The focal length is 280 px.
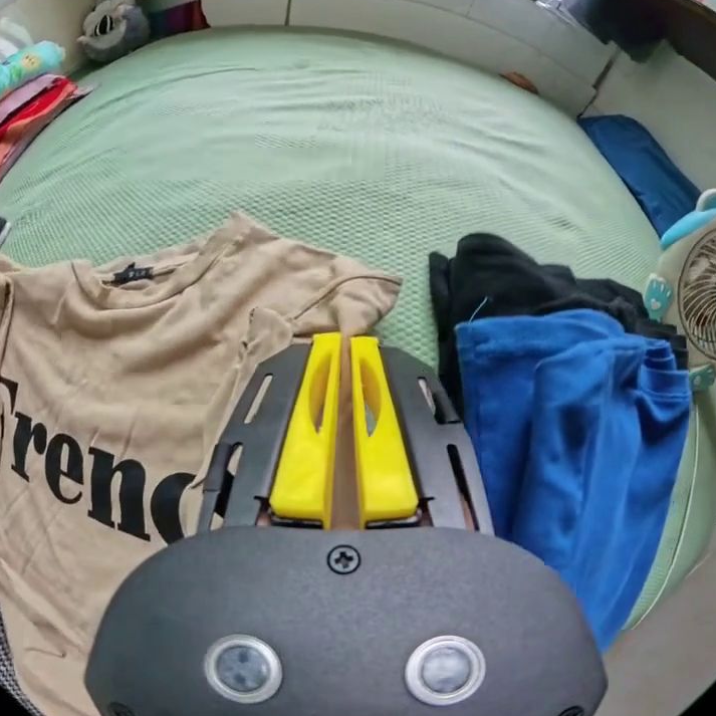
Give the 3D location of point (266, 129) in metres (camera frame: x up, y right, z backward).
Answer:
(0.299, -0.120, -0.281)

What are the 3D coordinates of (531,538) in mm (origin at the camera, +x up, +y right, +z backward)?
(-78, 74, -92)

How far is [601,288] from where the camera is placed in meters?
0.23

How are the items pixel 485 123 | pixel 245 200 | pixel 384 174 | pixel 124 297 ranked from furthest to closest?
pixel 485 123 → pixel 384 174 → pixel 245 200 → pixel 124 297

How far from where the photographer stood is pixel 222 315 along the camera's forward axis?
0.593 ft

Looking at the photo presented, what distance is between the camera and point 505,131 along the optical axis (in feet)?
1.33

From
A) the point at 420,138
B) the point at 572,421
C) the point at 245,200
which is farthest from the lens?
the point at 420,138

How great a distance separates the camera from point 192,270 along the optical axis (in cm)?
19.0

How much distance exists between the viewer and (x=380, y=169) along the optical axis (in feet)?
0.90

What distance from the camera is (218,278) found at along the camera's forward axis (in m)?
0.19

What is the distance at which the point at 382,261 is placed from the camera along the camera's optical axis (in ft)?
0.76

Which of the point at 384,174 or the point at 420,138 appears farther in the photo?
the point at 420,138

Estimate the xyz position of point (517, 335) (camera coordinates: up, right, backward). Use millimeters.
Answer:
(9, 70, -111)

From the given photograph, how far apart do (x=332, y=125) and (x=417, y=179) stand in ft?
0.52

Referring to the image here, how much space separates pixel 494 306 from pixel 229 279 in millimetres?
180

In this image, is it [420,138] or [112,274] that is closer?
[112,274]

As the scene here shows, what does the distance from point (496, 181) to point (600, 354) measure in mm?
332

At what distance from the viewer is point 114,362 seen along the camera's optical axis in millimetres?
159

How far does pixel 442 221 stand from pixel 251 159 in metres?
0.22

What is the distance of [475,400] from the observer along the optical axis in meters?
0.12

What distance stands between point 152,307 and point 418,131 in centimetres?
42.4

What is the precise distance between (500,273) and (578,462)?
109 millimetres
